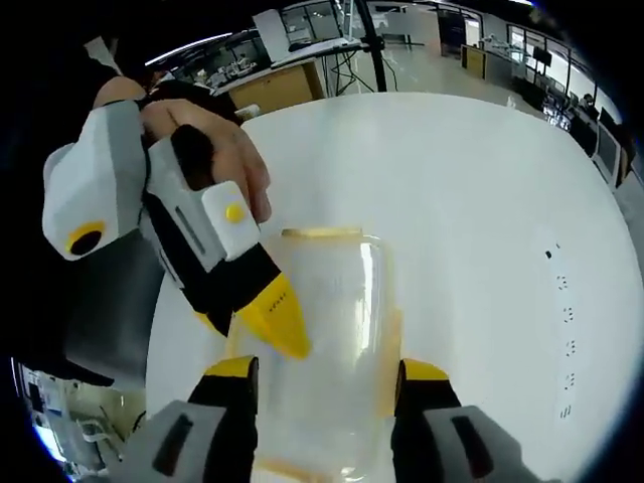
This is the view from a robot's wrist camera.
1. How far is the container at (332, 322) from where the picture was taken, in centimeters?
19.7 centimeters
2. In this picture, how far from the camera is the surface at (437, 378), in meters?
0.076 meters
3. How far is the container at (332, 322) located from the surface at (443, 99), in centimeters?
58.5 centimeters
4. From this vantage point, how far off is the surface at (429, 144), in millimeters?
283 millimeters
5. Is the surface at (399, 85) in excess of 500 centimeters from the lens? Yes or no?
no
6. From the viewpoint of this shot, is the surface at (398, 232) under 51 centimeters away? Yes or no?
yes
